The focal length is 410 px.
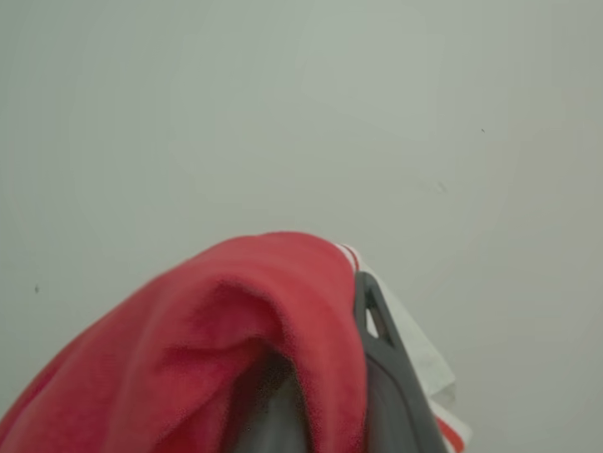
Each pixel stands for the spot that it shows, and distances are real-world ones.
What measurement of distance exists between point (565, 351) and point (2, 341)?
70.3cm

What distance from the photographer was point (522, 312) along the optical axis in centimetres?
53.8

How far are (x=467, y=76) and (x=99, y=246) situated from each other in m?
0.470

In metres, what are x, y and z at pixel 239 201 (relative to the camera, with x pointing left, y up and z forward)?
(0.068, 0.027, 0.463)

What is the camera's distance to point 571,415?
0.568m

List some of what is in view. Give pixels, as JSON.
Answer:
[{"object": "red clothing", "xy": [191, 377]}]

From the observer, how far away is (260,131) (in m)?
0.462

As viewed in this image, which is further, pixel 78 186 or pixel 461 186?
pixel 461 186

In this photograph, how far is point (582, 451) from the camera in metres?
0.579

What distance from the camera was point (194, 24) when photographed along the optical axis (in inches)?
17.32

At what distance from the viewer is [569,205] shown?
522 mm

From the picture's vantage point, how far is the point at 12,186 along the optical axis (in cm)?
41.4

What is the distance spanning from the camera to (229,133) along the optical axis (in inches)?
17.96

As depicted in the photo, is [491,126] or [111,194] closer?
[111,194]

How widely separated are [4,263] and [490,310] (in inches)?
22.28

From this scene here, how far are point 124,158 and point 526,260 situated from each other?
0.509 m

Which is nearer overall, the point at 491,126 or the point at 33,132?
the point at 33,132

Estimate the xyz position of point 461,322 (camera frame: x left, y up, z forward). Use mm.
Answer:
(-218, -131, 529)
